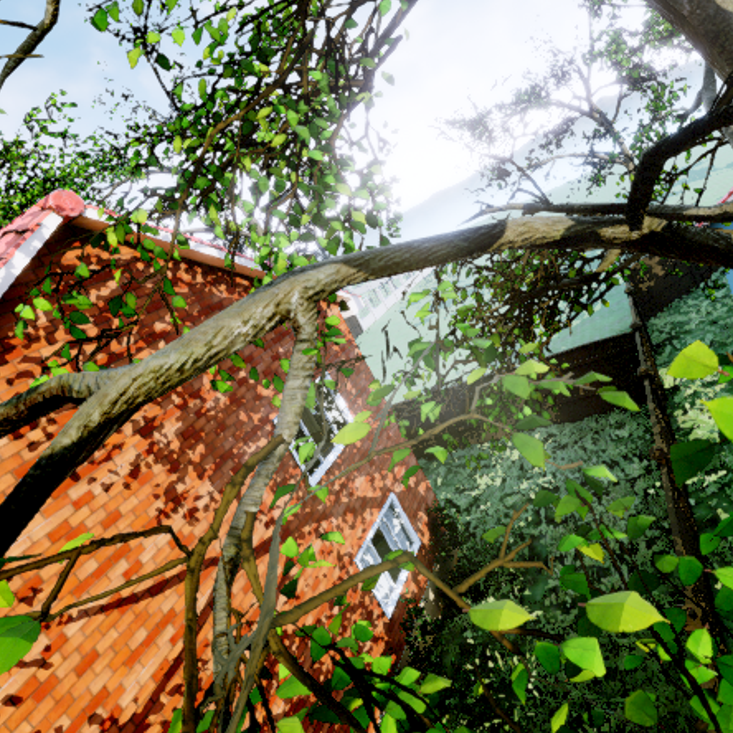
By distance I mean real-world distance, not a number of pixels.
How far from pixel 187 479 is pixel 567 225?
6106mm

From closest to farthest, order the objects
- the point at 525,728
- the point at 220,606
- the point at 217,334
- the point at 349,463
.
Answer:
1. the point at 220,606
2. the point at 217,334
3. the point at 525,728
4. the point at 349,463

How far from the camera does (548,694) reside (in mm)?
8523

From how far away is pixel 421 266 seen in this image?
119 inches

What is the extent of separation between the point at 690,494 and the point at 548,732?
572 centimetres

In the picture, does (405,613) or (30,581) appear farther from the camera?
(405,613)

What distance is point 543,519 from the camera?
12.6 metres

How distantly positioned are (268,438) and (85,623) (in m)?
3.54

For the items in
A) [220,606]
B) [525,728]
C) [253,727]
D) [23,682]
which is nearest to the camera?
[253,727]

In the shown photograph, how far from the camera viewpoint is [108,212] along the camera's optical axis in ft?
24.1

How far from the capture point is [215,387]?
13.3ft

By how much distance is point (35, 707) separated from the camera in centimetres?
556

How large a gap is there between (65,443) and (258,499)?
763 millimetres

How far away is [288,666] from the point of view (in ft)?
5.20

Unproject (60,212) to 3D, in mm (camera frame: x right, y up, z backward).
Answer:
(-3642, 1886, -6745)

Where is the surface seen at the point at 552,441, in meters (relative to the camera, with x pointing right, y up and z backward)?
(5.67, -2.25, -15.59)

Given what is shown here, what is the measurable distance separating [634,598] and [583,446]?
14796 mm

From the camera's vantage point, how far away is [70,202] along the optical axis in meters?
6.88

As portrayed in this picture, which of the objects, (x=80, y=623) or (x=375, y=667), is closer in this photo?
(x=375, y=667)

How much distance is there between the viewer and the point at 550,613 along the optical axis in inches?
396

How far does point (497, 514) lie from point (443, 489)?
2.65 metres

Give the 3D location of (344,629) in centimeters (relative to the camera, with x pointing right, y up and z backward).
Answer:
(-30, -434, -915)

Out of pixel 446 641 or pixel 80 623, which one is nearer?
pixel 80 623
